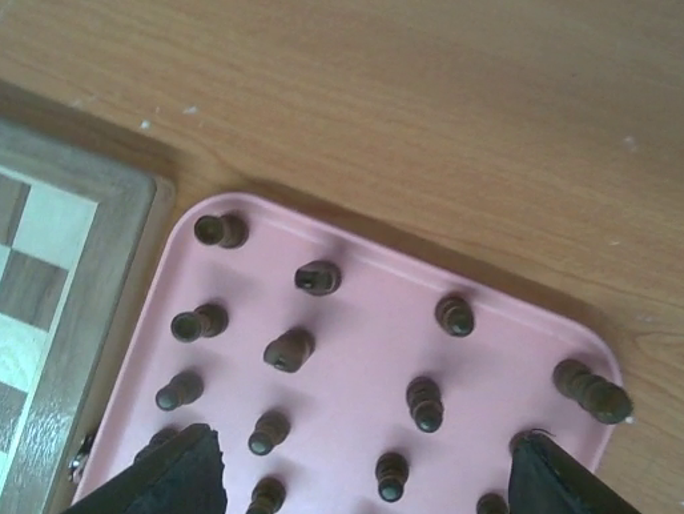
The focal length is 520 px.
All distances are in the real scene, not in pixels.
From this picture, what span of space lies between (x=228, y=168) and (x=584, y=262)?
0.579 ft

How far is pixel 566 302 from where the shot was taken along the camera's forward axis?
0.24 m

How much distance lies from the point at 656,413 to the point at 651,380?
0.63 inches

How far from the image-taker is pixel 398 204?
24.9cm

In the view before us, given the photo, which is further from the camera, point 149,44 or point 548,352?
point 149,44

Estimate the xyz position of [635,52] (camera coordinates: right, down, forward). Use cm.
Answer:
(13.5, -9.4, 23.5)

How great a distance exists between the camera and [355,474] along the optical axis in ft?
0.82

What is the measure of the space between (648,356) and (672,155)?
9.4 centimetres

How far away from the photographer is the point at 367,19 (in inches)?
9.89

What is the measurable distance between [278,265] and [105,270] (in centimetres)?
7.8

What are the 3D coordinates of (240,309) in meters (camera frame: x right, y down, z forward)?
(-0.049, 0.026, 0.256)

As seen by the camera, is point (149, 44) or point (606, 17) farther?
point (149, 44)

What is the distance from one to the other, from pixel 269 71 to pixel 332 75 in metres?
0.03

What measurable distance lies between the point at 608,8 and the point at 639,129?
0.06 meters

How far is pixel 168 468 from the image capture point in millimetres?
71

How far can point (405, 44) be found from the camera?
0.25 metres

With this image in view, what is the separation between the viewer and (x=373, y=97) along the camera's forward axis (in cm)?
25.1

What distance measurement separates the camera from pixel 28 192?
245 mm

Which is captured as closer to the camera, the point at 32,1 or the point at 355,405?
the point at 355,405

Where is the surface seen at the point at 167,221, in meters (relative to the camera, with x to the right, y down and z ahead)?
(-0.085, -0.017, 0.259)

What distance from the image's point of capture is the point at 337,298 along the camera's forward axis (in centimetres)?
25.0
